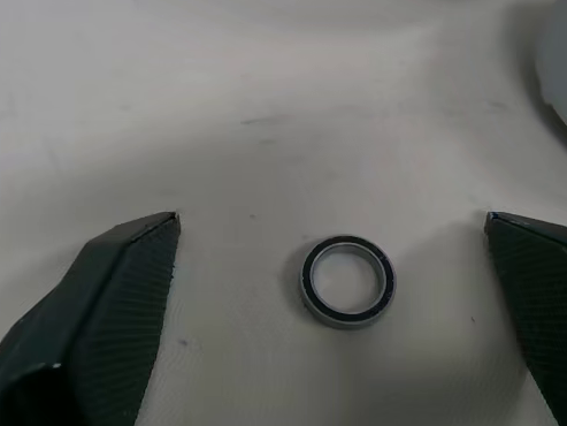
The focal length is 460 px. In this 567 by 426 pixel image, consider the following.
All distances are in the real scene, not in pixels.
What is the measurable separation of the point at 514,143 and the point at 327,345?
73 mm

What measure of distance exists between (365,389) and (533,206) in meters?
0.060

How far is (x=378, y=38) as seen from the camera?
5.39 inches

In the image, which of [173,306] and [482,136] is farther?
[482,136]

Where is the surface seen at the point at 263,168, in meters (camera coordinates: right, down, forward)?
(-0.005, -0.011, 0.113)

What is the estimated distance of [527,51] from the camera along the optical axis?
0.135 m

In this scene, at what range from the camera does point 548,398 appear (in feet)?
0.256

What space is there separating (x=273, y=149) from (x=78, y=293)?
0.208 feet

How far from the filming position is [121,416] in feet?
0.233

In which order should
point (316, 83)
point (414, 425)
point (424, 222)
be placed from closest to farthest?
point (414, 425) → point (424, 222) → point (316, 83)

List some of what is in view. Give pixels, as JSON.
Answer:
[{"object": "small loose metal ring", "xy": [347, 281]}]

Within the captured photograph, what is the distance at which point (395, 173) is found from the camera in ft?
0.366

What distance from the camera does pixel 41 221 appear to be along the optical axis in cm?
10.5

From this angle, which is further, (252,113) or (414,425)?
(252,113)

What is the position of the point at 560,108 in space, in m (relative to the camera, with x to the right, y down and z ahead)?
(0.071, -0.027, 0.113)

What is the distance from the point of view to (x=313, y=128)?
11.9 centimetres

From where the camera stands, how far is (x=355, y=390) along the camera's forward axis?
8.6cm
